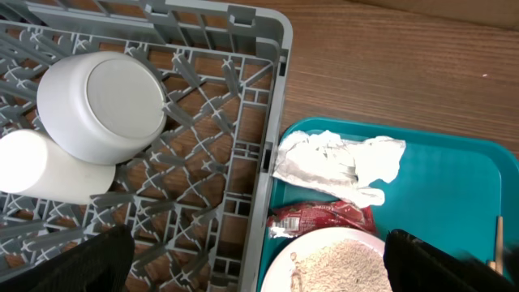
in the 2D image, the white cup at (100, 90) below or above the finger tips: above
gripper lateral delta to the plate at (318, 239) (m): 0.069 to the right
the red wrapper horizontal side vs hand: right
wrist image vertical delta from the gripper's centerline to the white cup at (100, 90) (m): 0.014 up
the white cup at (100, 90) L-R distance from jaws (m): 0.145 to the left
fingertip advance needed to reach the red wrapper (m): 0.176
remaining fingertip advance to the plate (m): 0.162
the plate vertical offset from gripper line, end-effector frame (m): 0.166 down
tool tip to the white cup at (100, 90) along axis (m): 0.163
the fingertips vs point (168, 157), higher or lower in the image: lower
